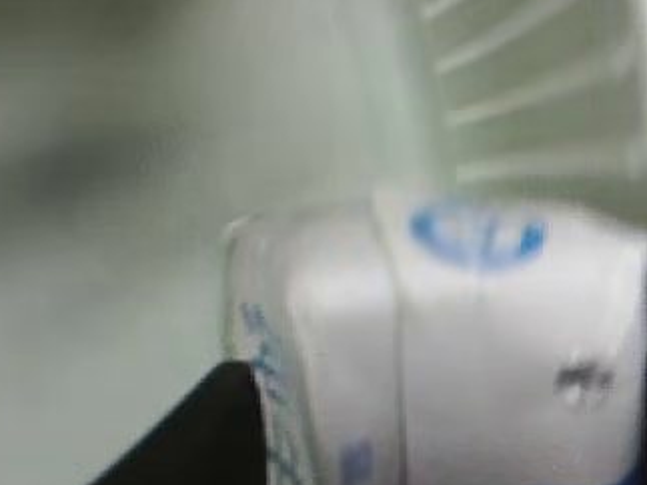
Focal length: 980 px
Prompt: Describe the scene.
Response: A blurry close-up shows a white package with blue markings against a pale grey-green background. Light slats or ribs are visible at the upper right, and a dark gripper finger reaches in from the bottom.

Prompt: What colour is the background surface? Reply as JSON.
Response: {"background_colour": "pale grey-green"}

Prompt: Compute the distance between the fingertips and the carton at (447, 453).
Response: approximately 0.022 m

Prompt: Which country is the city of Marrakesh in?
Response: Morocco

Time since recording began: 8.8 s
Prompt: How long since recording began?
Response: It has been 8.8 seconds since recording began.

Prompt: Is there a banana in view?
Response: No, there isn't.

